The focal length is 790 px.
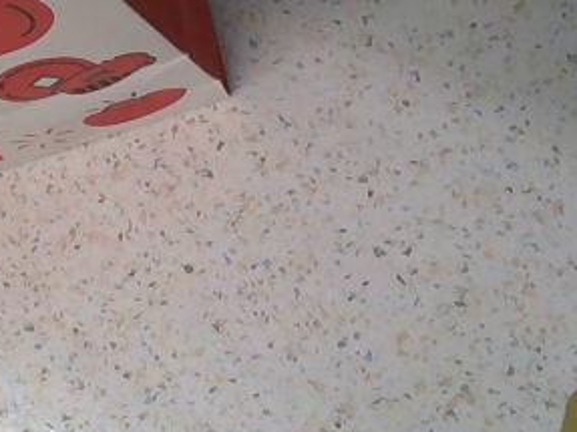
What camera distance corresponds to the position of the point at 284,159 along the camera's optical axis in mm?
297

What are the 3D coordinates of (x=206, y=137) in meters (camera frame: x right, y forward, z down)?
(-0.032, 0.304, -0.031)

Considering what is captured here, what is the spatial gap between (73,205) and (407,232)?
0.429 feet

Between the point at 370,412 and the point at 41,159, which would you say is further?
the point at 41,159

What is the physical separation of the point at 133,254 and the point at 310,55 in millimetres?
103

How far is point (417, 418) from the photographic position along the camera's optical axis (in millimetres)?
278

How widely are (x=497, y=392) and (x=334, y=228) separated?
0.250 feet

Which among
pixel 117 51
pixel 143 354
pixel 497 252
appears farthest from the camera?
pixel 143 354

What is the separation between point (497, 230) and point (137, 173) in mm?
135

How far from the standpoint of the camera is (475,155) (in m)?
0.283

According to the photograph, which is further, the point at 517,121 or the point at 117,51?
the point at 517,121

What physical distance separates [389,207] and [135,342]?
107 mm

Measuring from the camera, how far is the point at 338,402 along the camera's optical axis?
0.931 feet

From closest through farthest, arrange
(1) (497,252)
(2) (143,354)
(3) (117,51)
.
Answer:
(3) (117,51)
(1) (497,252)
(2) (143,354)

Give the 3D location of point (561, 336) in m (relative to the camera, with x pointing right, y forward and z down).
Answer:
(0.088, 0.272, 0.038)

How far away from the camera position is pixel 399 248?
28.5 centimetres

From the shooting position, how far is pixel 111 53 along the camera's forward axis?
239mm

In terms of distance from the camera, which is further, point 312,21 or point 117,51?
point 312,21

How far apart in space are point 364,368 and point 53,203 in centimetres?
13.7

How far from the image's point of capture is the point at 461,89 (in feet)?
0.941

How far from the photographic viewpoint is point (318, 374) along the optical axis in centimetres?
28.6

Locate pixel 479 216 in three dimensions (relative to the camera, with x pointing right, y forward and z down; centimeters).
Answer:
(6.5, 28.1, -0.1)

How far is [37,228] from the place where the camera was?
0.313 metres
